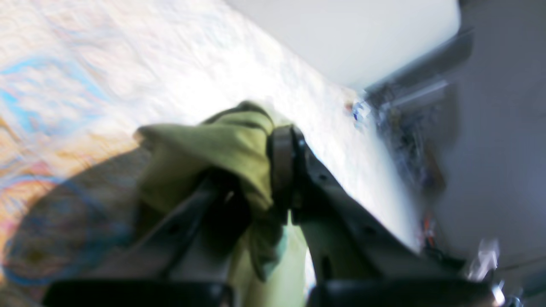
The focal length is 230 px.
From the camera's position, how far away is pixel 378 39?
785mm

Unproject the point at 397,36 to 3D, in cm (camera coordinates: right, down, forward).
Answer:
(41.2, -41.1, 79.4)

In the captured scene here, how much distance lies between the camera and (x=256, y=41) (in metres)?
0.598

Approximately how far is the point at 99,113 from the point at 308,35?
62.4 centimetres

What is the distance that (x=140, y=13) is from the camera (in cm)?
35.5

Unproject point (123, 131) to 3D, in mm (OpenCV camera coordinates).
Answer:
(-179, -29, 268)

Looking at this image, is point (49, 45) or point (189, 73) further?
point (189, 73)

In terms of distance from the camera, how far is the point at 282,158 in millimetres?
96

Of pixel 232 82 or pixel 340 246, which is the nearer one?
pixel 340 246

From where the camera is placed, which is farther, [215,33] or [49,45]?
[215,33]

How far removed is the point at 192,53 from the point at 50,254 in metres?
0.340

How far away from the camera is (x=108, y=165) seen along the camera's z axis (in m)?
0.242

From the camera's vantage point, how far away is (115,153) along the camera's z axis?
0.828ft

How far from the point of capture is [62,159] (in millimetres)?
216

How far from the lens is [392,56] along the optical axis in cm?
88.3

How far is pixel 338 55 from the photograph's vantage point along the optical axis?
813 millimetres

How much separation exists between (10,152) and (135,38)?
0.216 meters

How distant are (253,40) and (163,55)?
0.964ft

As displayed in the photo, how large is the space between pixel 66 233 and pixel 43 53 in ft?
0.626

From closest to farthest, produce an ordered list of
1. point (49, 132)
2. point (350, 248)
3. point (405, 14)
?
point (350, 248)
point (49, 132)
point (405, 14)

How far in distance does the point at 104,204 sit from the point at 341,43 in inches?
30.77

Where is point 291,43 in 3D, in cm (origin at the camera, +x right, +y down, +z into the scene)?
(4.2, -34.8, 71.5)

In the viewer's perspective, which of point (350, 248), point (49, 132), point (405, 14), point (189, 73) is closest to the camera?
point (350, 248)
